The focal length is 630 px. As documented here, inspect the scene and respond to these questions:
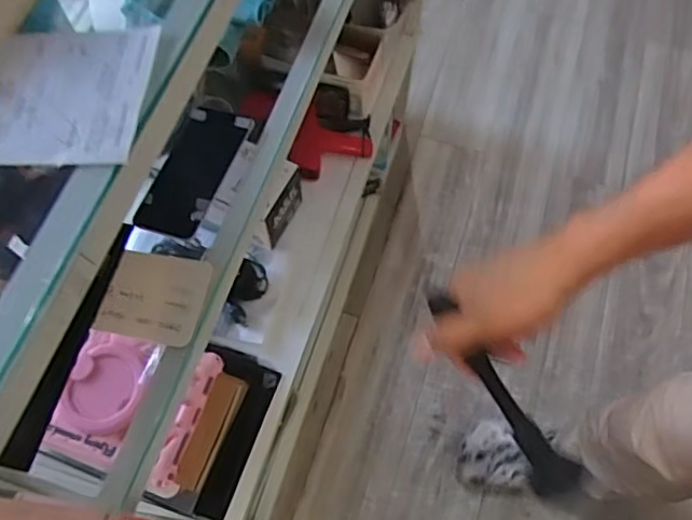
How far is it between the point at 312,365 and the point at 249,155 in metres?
0.49

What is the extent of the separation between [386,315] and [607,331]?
1.422ft

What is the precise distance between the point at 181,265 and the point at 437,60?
102.3cm

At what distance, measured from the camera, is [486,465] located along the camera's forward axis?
1.04 meters

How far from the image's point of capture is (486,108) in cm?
143.9

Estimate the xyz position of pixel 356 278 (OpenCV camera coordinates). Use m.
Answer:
(0.020, 0.038, 1.252)

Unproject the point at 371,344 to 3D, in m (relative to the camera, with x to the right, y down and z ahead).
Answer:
(0.049, 0.164, 1.214)

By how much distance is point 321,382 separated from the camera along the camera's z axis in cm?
116.9

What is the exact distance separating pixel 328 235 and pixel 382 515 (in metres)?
0.49

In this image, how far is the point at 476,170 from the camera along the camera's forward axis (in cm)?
136.9

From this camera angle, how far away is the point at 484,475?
3.424ft

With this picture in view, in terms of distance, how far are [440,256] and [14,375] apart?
0.99 m

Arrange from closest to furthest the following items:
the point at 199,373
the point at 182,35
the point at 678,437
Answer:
the point at 182,35 < the point at 678,437 < the point at 199,373

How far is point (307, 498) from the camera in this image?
3.546 feet

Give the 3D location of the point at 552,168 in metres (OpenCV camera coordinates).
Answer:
(0.451, -0.199, 1.369)

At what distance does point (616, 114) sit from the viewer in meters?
1.43

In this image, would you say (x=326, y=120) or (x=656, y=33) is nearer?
(x=326, y=120)

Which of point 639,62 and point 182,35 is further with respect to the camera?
point 639,62

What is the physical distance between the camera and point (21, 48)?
403 mm

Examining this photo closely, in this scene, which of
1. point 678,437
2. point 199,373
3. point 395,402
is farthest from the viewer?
point 395,402

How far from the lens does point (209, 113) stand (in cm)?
67.6

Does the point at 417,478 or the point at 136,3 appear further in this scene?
the point at 417,478

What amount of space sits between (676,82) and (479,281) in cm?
128.2
